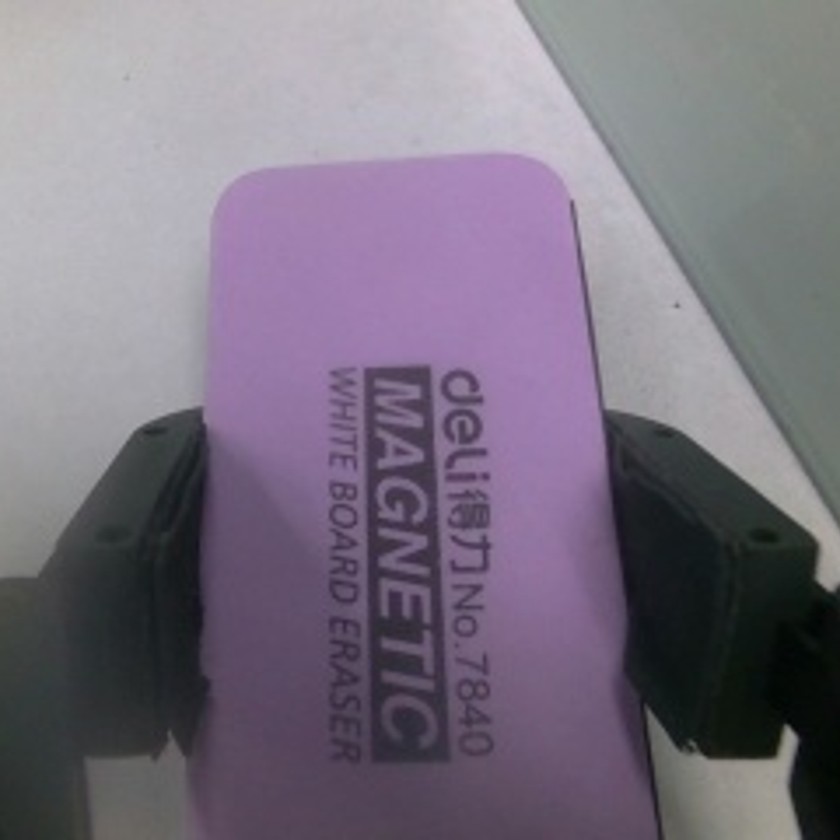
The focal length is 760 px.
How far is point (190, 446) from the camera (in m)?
0.087
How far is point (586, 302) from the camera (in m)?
0.088
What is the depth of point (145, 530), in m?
0.071
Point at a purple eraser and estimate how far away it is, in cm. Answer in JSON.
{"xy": [421, 712], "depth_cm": 7.5}
